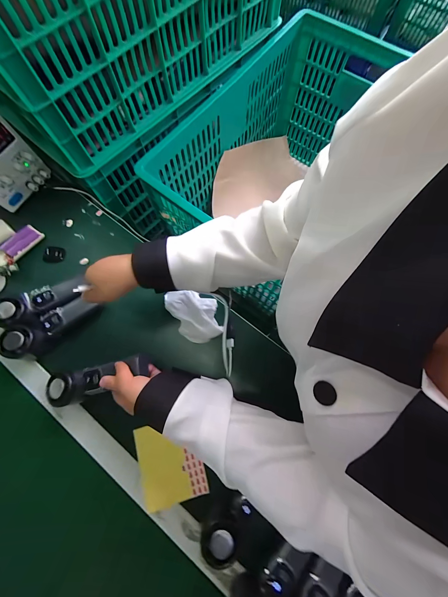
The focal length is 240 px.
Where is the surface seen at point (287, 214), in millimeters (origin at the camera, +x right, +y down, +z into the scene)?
(70, -93, 258)

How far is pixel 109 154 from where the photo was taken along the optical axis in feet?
1.61

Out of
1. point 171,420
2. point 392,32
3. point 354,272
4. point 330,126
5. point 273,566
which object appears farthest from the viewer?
point 392,32

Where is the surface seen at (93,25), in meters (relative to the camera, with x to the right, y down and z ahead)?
(-0.190, -0.400, 0.344)

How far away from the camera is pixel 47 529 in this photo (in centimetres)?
97.4

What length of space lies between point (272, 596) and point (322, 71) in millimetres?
1138

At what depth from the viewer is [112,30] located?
1.202 ft

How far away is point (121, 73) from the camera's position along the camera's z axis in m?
0.41

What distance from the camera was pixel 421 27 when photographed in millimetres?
1011

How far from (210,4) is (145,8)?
0.16 metres

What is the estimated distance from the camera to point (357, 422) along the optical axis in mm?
167

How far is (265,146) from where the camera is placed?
34.16 inches

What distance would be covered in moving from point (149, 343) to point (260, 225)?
13.16 inches

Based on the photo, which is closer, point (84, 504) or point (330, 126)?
point (330, 126)

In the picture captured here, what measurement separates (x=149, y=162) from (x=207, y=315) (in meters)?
0.35

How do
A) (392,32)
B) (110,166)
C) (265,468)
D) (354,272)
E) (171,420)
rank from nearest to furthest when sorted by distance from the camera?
(354,272) → (265,468) → (171,420) → (110,166) → (392,32)

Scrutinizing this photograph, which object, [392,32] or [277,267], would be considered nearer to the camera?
[277,267]

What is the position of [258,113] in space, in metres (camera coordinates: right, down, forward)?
(0.105, -0.568, 0.722)

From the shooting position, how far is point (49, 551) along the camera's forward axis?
905 mm

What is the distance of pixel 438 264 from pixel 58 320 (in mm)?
499

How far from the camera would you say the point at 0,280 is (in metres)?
0.46

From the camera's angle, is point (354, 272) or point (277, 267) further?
point (277, 267)

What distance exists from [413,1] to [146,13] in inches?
52.62
